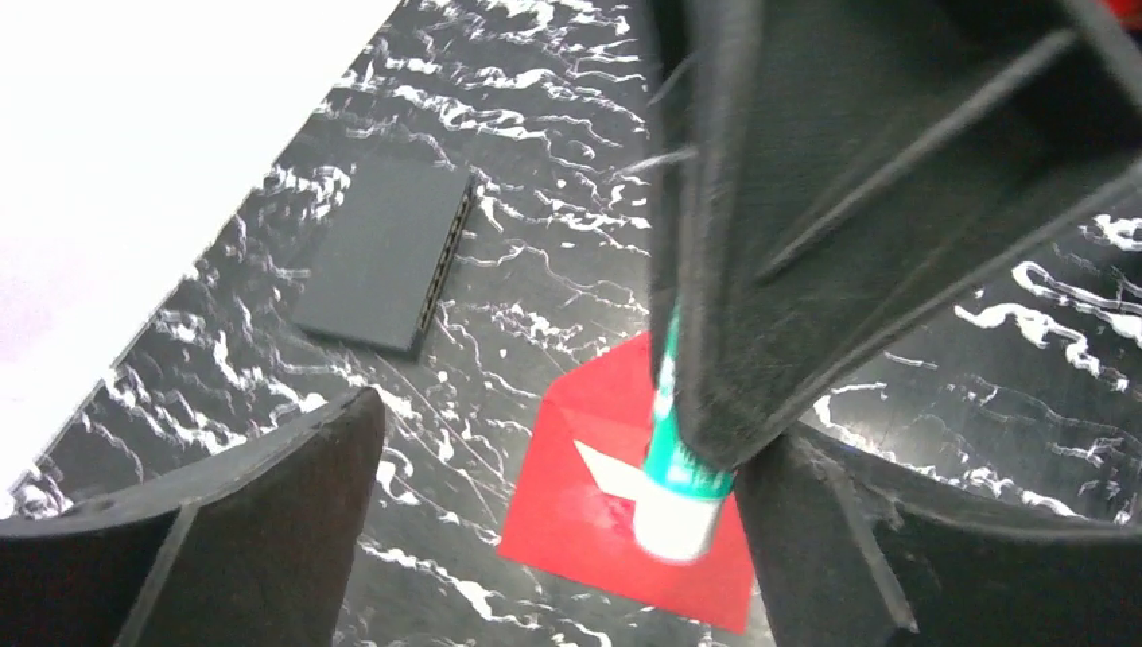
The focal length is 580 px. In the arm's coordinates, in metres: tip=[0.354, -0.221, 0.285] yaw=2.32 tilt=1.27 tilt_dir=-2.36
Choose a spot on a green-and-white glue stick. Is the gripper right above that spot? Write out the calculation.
Green-and-white glue stick: pixel (679, 472)
Spot straight below the gripper: (589, 504)
Offset right in the picture: about 0.028 m
Offset up in the picture: about -0.022 m (measured parallel to the ground, though from here the point appears above the landing spot)
Picture right, in the arm's axes = (cos(yaw), sin(yaw)) = (cos(2.32), sin(2.32)) = (-0.681, 0.732)
Picture up, in the arm's axes = (-sin(yaw), cos(yaw)) = (-0.732, -0.681)
Move = offset right * picture right + offset up * picture up = 0.028 * (-0.681, 0.732) + (-0.022) * (-0.732, -0.681) = (-0.003, 0.035) m
Goal = tip + move = (0.354, -0.221) + (-0.003, 0.035) = (0.351, -0.186) m
Length of the move = sqrt((-0.003)^2 + 0.035^2) = 0.035 m
Lined up (within 0.02 m)? 0.035 >= 0.02, so no
